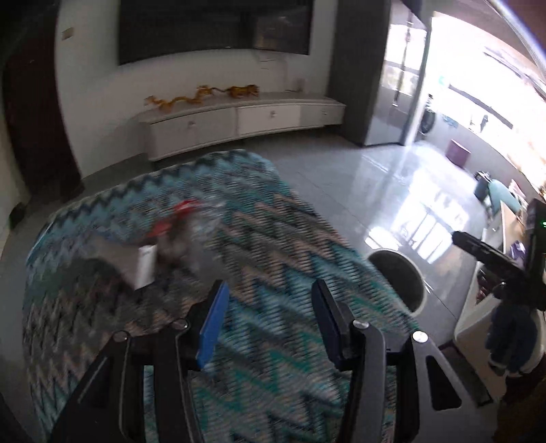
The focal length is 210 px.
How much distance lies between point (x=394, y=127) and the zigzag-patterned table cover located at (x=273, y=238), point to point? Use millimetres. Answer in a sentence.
Measured in 3D, the distance from point (x=394, y=127) to the zigzag-patterned table cover located at (x=273, y=238) is 2455 millimetres.

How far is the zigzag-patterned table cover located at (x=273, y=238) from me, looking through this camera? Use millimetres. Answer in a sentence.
The range from the camera to the zigzag-patterned table cover located at (x=273, y=238) is 313 millimetres.

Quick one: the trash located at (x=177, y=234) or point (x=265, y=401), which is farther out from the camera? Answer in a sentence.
Between point (x=265, y=401) and the trash located at (x=177, y=234), the more distant from the lens is the trash located at (x=177, y=234).

